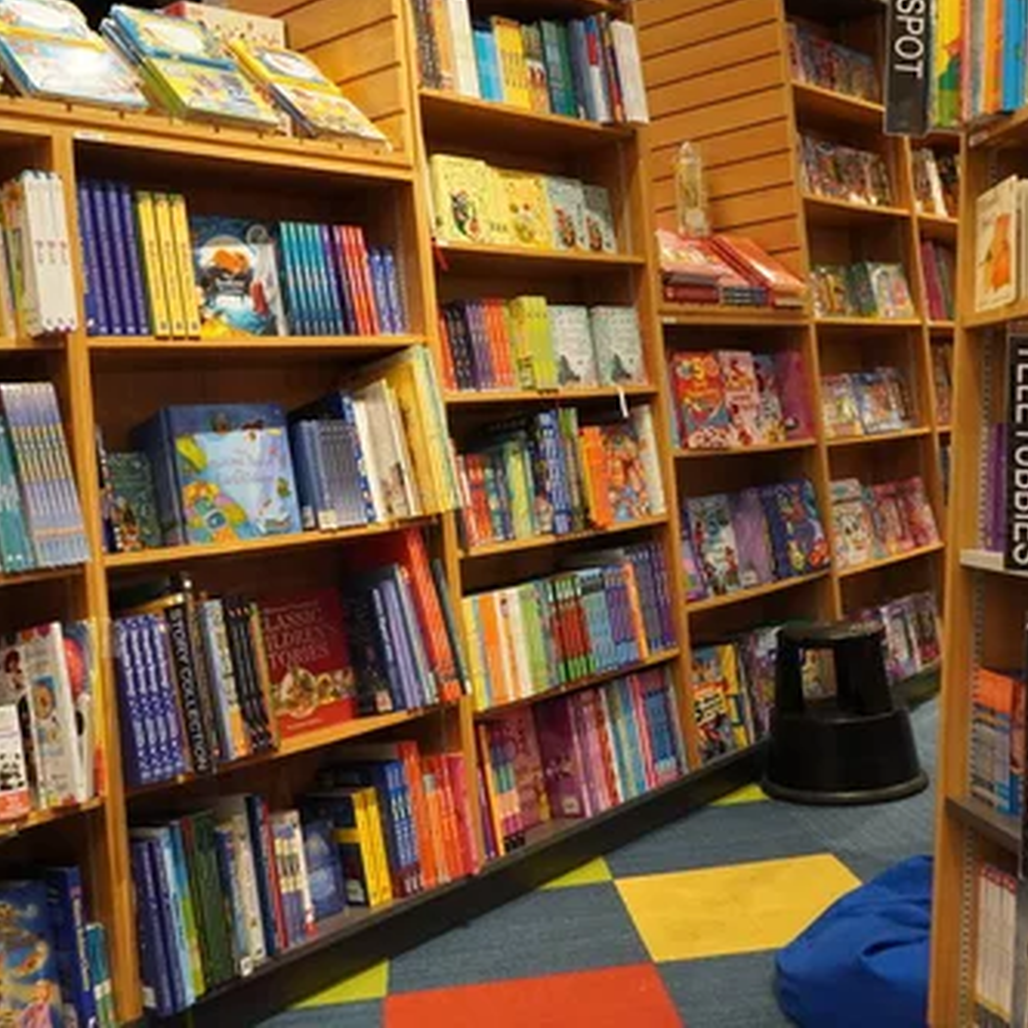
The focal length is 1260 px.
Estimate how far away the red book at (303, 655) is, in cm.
279.1
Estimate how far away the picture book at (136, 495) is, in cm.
248.3
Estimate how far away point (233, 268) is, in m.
2.672
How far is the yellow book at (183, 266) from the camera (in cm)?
252.9
